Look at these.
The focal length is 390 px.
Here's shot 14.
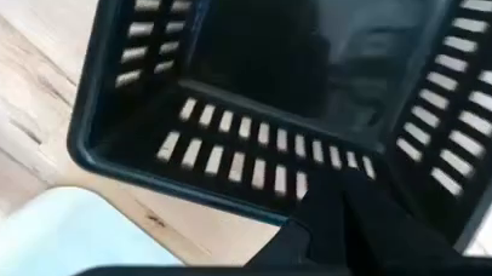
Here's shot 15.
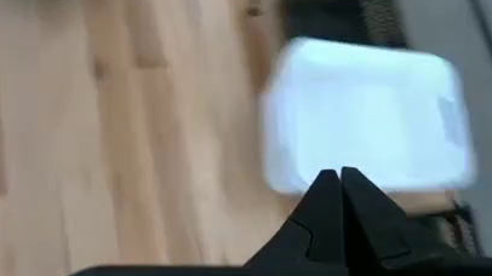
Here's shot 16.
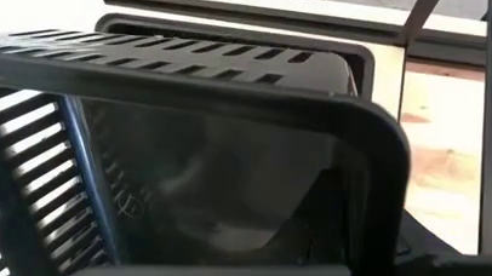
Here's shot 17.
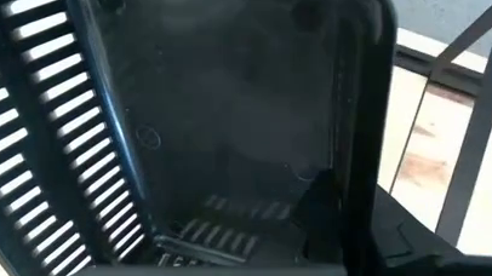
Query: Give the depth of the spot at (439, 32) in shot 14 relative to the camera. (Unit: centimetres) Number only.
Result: 17
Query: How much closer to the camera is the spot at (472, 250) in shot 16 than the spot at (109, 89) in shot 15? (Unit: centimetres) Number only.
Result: 20
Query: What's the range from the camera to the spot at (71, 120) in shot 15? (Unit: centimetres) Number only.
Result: 43
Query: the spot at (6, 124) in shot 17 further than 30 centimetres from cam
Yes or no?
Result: No
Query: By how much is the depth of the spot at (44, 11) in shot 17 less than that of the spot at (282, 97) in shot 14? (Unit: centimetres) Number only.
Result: 3
